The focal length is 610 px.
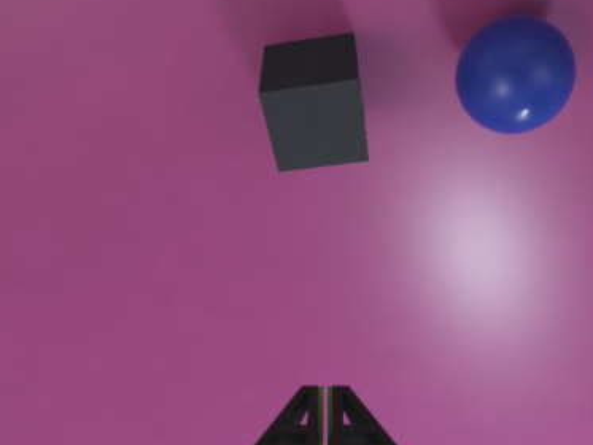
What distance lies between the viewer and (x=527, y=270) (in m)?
0.436

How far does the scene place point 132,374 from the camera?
0.535 meters

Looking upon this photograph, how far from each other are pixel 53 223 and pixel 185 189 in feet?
0.317

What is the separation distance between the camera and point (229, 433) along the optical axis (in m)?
0.603

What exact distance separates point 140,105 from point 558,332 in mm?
362

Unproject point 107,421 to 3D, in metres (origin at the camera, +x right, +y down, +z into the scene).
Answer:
(-0.182, 0.192, 0.592)

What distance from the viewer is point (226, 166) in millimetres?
378

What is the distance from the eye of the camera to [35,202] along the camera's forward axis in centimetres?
40.2

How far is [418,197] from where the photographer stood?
1.286 ft

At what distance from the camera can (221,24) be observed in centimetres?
31.7

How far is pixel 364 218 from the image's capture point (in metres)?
0.405

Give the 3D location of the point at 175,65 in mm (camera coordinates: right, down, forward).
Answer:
(-65, -84, 334)

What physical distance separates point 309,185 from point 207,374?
230 mm
